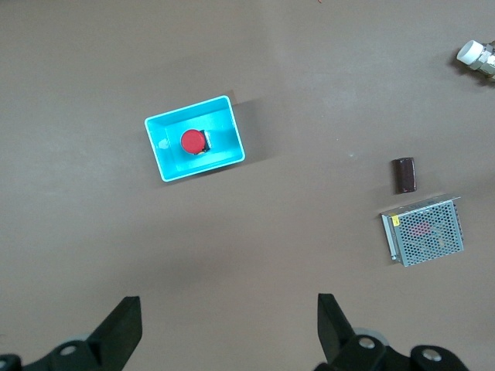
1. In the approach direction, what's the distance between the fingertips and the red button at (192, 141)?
About 32.5 centimeters
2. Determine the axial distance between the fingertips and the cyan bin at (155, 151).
About 33.6 centimeters
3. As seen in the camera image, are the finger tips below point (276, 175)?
Yes
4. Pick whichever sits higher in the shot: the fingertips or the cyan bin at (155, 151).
The cyan bin at (155, 151)
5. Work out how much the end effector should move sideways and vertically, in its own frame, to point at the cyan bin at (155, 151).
Left: 14.6 centimeters and up: 9.5 centimeters
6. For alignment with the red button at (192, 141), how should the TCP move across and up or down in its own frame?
Left: 8.1 centimeters and up: 10.9 centimeters
